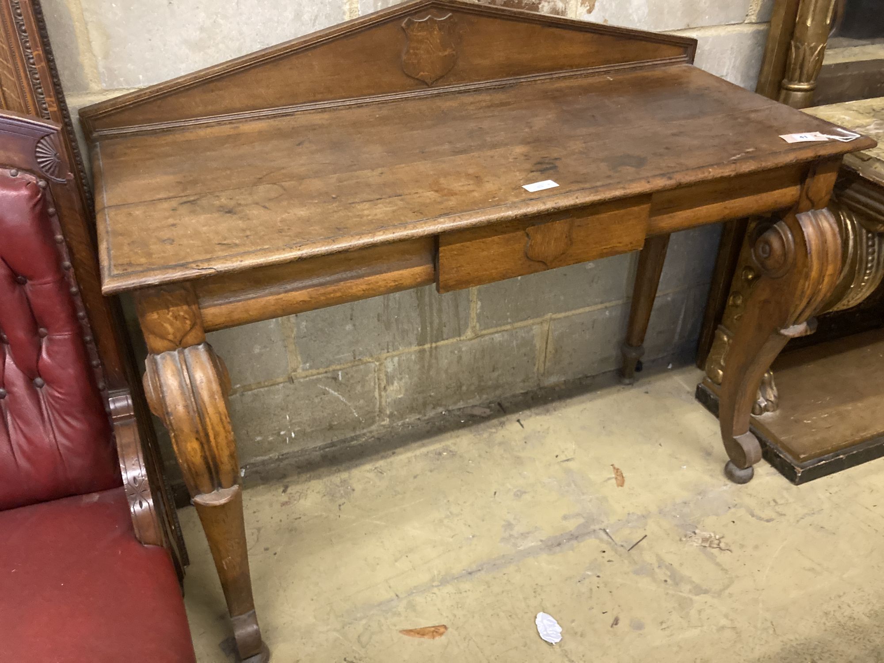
(1) Width across the carved scroll bracket at (771, 318), please.
Solution: 0.17 m.
(2) Planning a pinch grasp on the carved shield on apron at (428, 47): how wide is it?
Solution: 0.13 m.
(3) Distance of the carved scroll bracket at (771, 318) from the lens?
Solution: 2.00 m.
